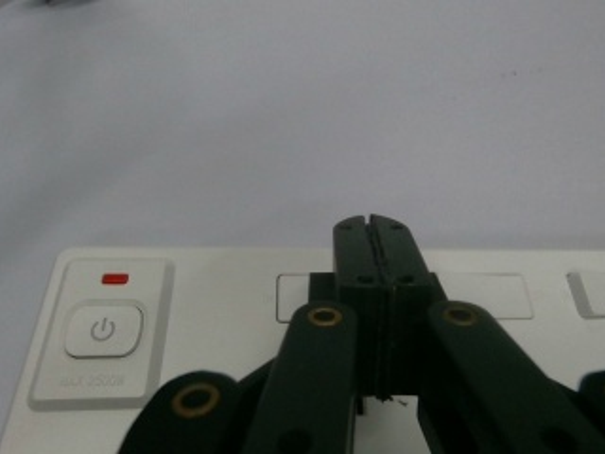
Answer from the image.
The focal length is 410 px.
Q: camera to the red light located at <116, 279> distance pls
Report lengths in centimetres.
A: Maybe 11.3cm.
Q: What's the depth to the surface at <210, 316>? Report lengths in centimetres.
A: It's 11.2cm away.
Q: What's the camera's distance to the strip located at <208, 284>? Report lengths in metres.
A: 0.116m from the camera.
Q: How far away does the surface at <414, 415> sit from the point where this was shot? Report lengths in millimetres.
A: 87mm from the camera.
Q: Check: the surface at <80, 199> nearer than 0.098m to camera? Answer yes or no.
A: no
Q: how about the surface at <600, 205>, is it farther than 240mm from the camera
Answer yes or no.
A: no
